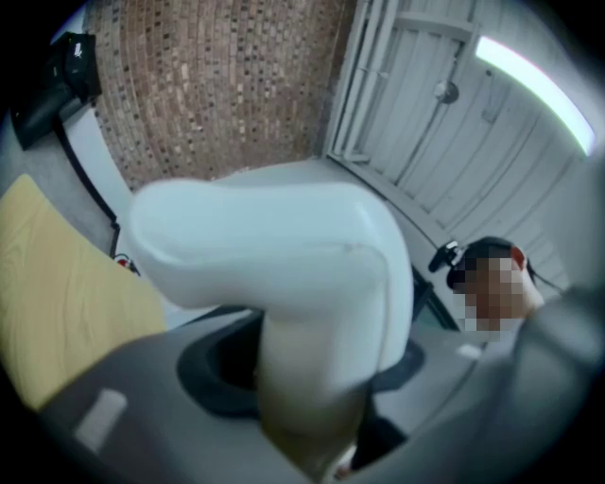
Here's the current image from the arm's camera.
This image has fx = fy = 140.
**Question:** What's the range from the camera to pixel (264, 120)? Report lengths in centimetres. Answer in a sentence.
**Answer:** Pixel (264, 120) has a depth from the camera of 108.5 cm.

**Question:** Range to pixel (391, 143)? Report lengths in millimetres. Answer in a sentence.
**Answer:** Pixel (391, 143) appears at a camera distance of 1297 mm.

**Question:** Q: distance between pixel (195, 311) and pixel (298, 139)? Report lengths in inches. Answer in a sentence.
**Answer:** From pixel (195, 311) to pixel (298, 139) it is 74.7 in.

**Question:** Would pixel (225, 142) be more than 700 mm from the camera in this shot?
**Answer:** Yes.

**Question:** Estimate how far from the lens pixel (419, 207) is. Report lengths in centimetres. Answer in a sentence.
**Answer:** Looking through the camera, pixel (419, 207) is about 135.3 cm away.

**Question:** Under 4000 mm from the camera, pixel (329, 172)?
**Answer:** Yes.

